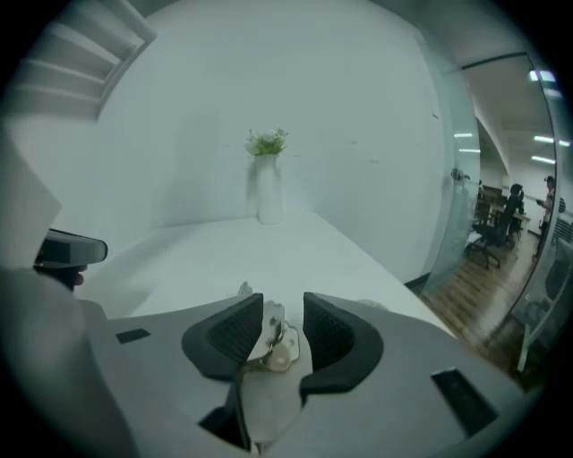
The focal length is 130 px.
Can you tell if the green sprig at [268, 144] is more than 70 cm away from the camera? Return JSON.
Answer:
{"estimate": false}
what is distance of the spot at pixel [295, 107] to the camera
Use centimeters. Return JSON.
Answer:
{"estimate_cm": 44.7}
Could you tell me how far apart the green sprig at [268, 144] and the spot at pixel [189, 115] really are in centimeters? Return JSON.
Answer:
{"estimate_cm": 43.6}
